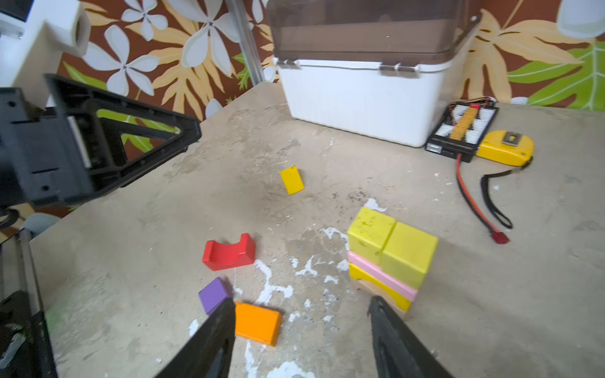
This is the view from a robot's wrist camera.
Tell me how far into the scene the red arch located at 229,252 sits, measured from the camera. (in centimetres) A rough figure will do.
30 centimeters
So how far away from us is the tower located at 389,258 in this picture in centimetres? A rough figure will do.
16 centimeters
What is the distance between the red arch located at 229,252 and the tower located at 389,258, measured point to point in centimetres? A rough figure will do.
22 centimeters
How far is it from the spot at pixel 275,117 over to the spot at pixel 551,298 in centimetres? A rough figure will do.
54 centimeters
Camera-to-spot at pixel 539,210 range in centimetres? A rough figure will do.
26 centimeters
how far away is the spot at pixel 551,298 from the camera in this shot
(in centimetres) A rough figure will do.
20 centimeters
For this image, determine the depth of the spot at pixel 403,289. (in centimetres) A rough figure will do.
17 centimeters
